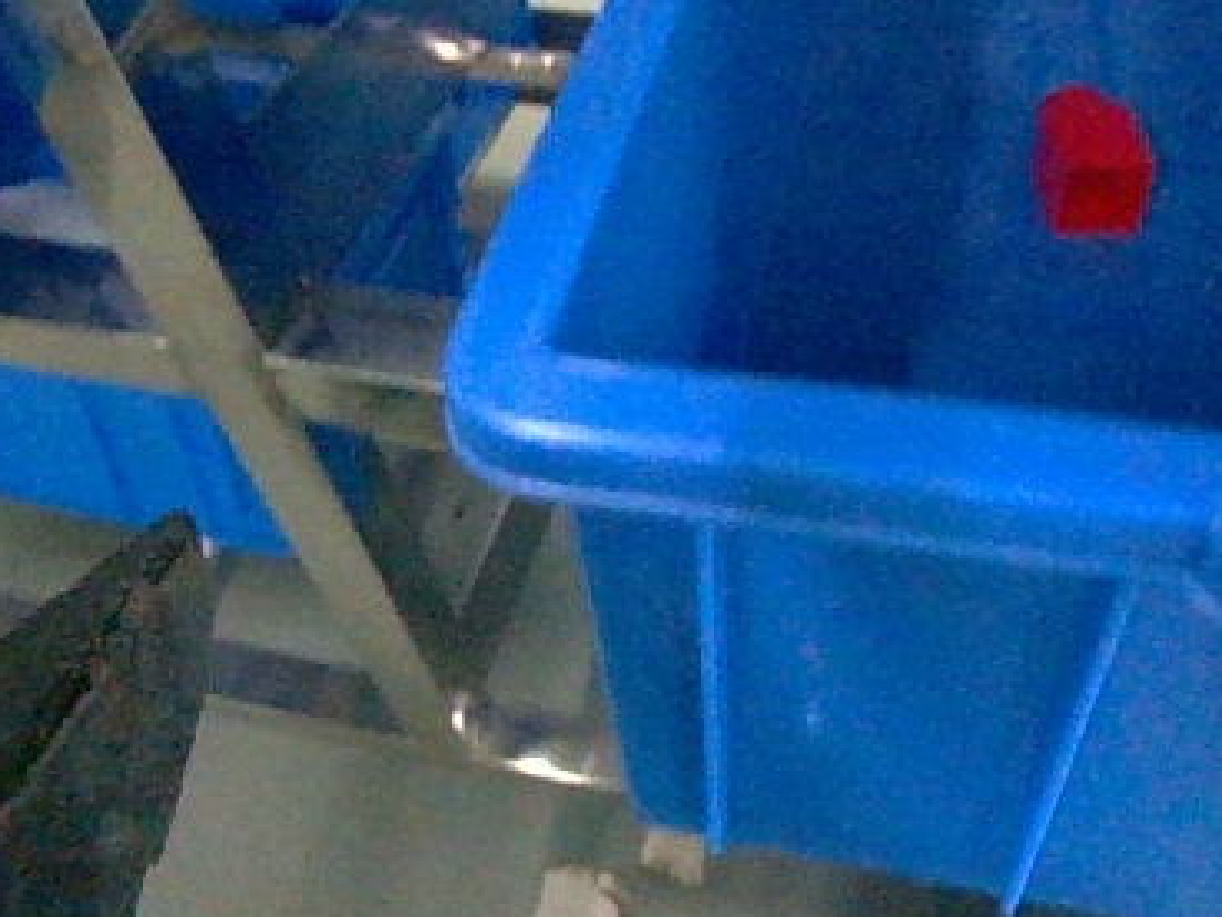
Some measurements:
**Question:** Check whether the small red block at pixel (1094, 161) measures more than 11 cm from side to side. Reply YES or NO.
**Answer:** NO

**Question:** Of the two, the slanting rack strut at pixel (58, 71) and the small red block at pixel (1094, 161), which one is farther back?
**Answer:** small red block

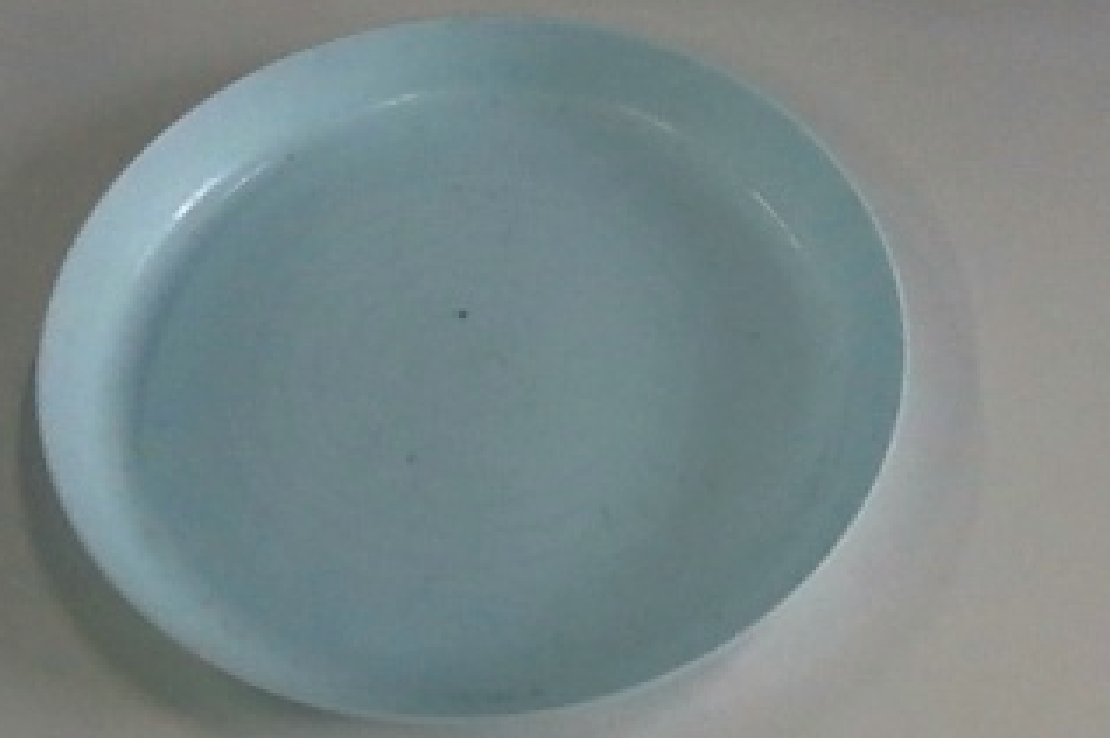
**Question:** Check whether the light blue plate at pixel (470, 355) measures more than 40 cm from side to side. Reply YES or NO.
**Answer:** NO

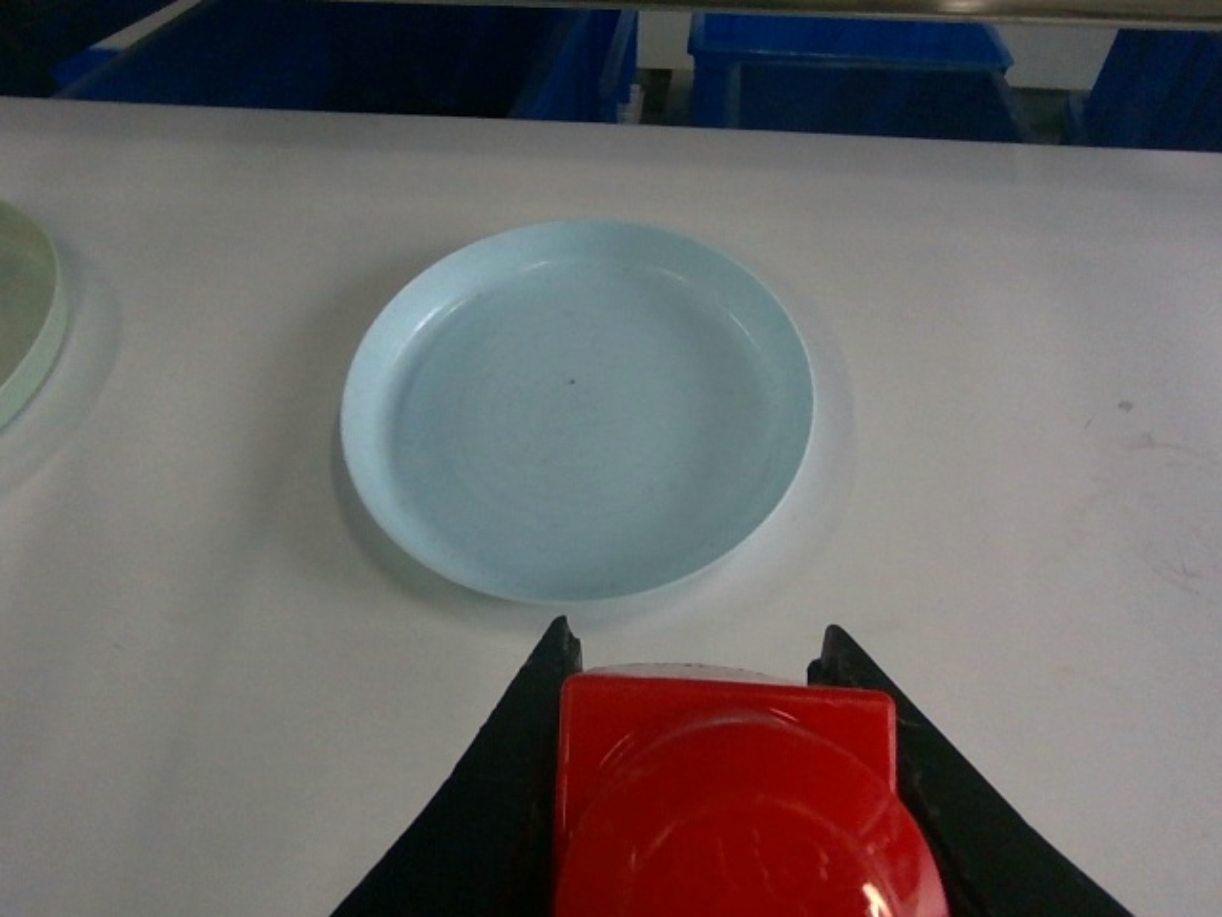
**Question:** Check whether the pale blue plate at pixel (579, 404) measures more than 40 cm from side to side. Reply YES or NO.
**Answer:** NO

